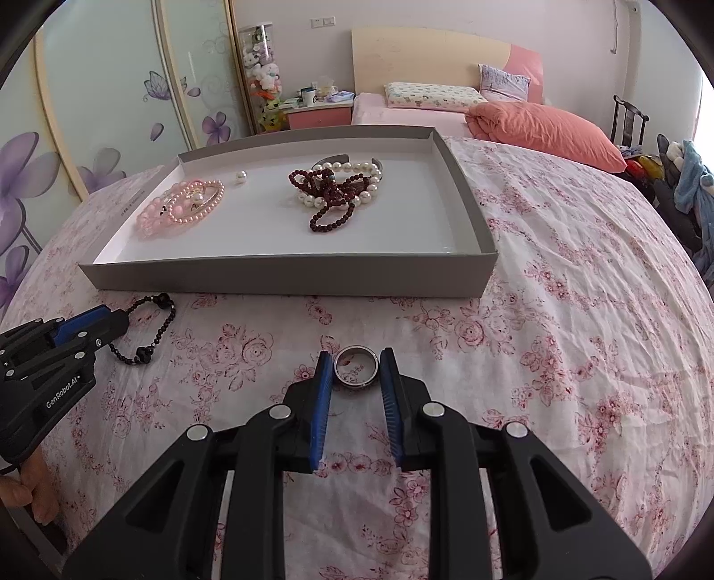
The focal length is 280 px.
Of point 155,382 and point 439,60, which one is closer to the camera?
point 155,382

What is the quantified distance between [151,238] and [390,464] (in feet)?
0.90

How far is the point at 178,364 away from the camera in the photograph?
131 millimetres

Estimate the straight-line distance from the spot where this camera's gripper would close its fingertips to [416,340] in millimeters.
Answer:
32

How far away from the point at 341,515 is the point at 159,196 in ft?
1.13

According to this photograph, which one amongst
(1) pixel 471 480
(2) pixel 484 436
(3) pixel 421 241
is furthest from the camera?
(3) pixel 421 241

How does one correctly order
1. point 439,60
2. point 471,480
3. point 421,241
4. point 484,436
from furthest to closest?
point 439,60 > point 421,241 > point 484,436 > point 471,480

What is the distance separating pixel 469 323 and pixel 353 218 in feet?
0.37

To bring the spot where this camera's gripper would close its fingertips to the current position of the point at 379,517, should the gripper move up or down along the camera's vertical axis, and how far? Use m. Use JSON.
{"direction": "down", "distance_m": 0.056}

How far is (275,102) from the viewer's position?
5.335 ft

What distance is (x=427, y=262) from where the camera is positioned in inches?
5.00

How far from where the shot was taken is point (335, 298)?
0.509ft

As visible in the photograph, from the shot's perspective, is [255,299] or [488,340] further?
[255,299]

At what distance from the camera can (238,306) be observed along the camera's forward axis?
0.15 meters

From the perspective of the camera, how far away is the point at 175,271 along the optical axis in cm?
14.4

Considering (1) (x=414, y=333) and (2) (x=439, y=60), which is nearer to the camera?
(1) (x=414, y=333)

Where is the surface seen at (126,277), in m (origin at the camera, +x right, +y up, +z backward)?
(-0.172, 0.009, -0.153)

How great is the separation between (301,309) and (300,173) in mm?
132

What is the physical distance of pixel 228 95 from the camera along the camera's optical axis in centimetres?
146.5

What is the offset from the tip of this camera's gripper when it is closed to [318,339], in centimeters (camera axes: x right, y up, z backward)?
(-2.1, 1.1, -1.0)

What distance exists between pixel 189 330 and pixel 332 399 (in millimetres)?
99

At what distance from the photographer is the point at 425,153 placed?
262mm

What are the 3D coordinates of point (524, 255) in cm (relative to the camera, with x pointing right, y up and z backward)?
(11.9, 2.4, -16.8)

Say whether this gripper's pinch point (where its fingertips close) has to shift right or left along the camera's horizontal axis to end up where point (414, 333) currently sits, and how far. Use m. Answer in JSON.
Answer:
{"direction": "right", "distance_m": 0.029}

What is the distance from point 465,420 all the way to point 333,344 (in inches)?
3.19

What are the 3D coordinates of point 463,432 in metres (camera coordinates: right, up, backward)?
(0.030, -0.040, -0.065)

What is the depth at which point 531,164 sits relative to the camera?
274mm
